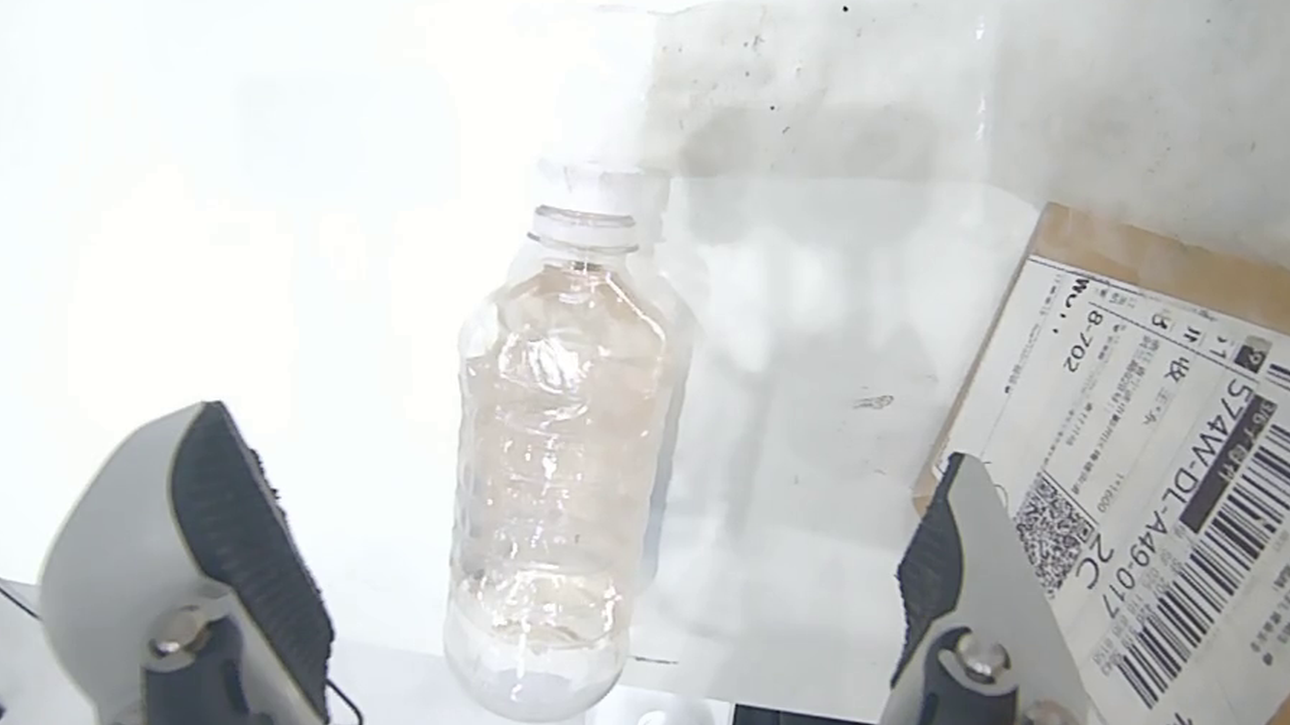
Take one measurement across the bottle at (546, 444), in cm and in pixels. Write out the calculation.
Physical span ≈ 6.2 cm
Edge pixels: (459, 440), (658, 450)
Span in pixels = √((658 − 459)² + (450 − 440)²) = 199 px
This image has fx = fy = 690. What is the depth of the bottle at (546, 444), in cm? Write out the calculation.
Distance = focal length × physical span / span in pixels = 690 × 6.2 / 199 = 21.5 cm
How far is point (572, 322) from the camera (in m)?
0.198
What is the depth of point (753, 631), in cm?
28.1
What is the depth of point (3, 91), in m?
0.228
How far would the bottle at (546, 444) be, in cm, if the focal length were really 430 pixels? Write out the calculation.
Distance = focal length × physical span / span in pixels = 430 × 6.2 / 199 = 13.4 cm
